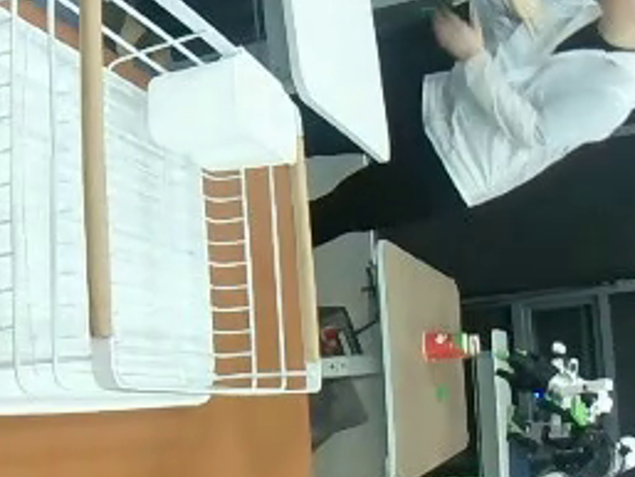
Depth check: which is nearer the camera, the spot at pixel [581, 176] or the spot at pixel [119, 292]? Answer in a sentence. Comparing the spot at pixel [581, 176] and the spot at pixel [119, 292], the smaller distance from the camera belongs to the spot at pixel [119, 292].
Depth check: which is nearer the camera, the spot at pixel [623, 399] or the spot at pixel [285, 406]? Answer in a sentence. Comparing the spot at pixel [623, 399] and the spot at pixel [285, 406], the smaller distance from the camera belongs to the spot at pixel [285, 406].
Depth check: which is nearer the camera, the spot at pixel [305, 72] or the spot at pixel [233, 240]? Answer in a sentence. Comparing the spot at pixel [305, 72] and the spot at pixel [233, 240], the smaller distance from the camera belongs to the spot at pixel [233, 240].
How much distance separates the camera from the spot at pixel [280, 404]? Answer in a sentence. The z-distance from the camera to the spot at pixel [280, 404] is 117.3cm.
